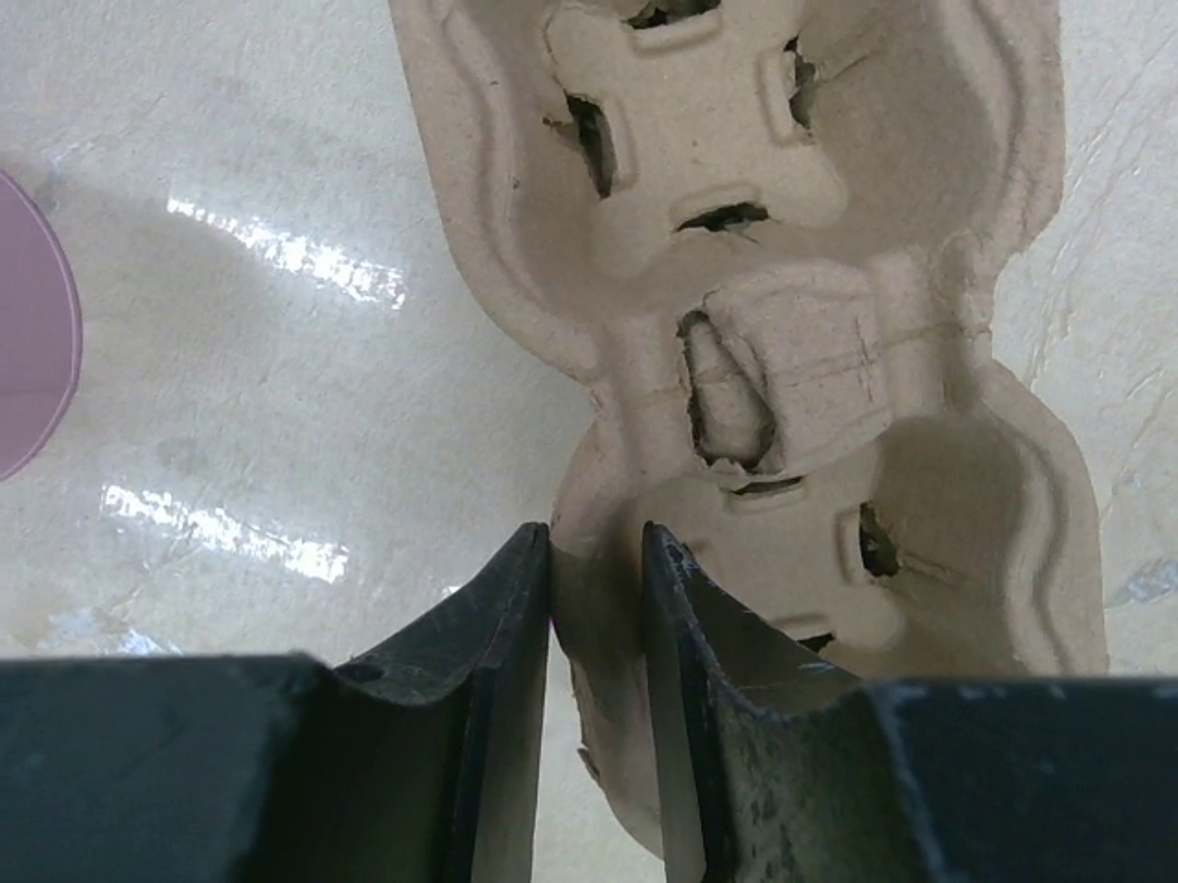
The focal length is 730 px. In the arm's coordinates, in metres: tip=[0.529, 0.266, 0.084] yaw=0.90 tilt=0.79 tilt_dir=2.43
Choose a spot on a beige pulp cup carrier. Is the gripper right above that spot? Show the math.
Beige pulp cup carrier: pixel (773, 276)
Where the gripper would land: (596, 539)
Gap right in the picture: about 0.028 m
Gap up in the picture: about 0.049 m
Picture right, in the arm's axes = (cos(yaw), sin(yaw)) = (cos(0.90), sin(0.90)) = (0.622, 0.783)
Picture up, in the arm's axes = (-sin(yaw), cos(yaw)) = (-0.783, 0.622)
Move = gap right * picture right + gap up * picture up = 0.028 * (0.622, 0.783) + 0.049 * (-0.783, 0.622) = (-0.021, 0.052) m
Target = tip + move = (0.529, 0.266) + (-0.021, 0.052) = (0.508, 0.318) m
Length of the move = sqrt((-0.021)^2 + 0.052^2) = 0.056 m
Lined up (within 0.02 m)? 0.056 >= 0.02, so no
